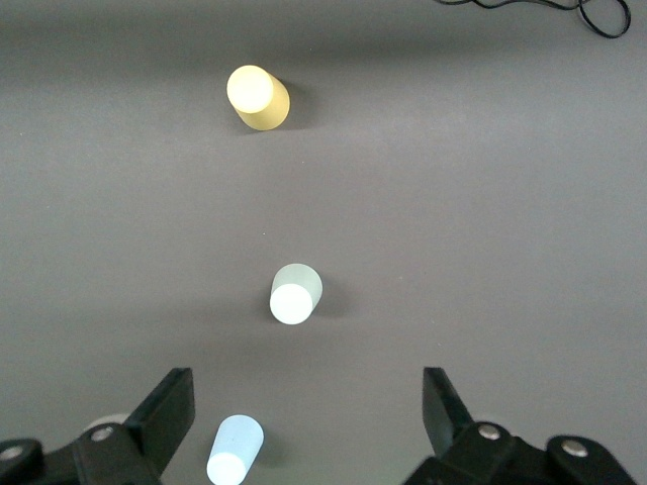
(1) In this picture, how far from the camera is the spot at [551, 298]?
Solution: 59.3 cm
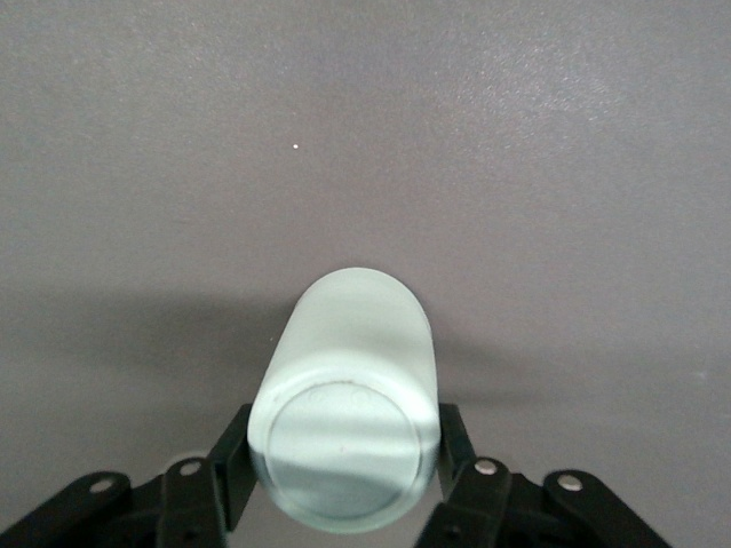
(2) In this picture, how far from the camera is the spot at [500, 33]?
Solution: 19.2 cm
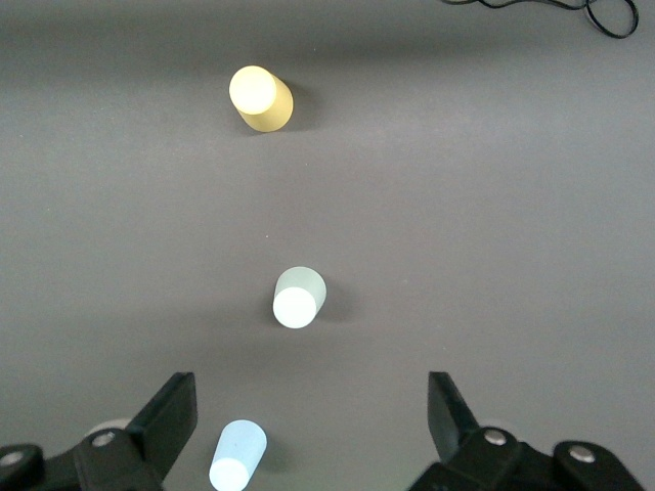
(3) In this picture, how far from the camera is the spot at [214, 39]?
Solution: 54.7 cm
